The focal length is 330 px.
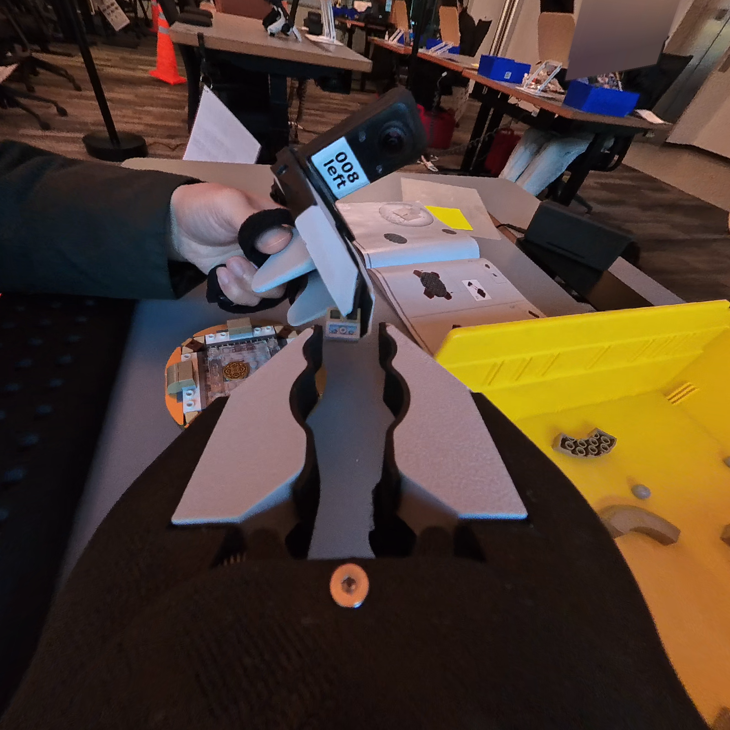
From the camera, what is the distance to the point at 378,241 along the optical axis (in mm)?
440

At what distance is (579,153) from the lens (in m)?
2.073

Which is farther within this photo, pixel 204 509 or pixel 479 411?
pixel 479 411

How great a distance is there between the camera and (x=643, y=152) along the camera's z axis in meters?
4.980

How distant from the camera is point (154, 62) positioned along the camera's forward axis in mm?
4056

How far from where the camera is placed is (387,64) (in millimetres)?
3837

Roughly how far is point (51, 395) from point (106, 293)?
0.340 ft

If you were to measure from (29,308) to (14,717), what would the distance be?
1.047ft

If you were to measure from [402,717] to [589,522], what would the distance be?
0.047 metres

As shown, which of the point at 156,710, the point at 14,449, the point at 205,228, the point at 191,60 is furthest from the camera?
the point at 191,60

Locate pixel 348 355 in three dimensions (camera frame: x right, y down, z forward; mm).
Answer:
(-16, -9, 302)

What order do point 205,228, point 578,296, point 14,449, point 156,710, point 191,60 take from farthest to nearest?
1. point 191,60
2. point 578,296
3. point 205,228
4. point 14,449
5. point 156,710

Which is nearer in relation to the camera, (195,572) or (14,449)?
(195,572)

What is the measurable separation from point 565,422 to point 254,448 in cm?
28.4

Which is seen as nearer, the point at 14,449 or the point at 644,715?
the point at 644,715

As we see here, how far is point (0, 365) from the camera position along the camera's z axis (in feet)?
0.703

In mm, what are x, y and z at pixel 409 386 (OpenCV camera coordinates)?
(13, 6, 98)

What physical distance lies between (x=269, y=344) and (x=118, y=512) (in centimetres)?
17.7

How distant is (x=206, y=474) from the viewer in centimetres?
7.1

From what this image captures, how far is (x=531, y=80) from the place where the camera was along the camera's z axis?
202.6 cm

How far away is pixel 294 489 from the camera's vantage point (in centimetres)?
7.0

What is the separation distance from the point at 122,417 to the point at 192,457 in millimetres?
200

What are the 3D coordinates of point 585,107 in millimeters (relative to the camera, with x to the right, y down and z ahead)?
(1150, -1348, 1726)
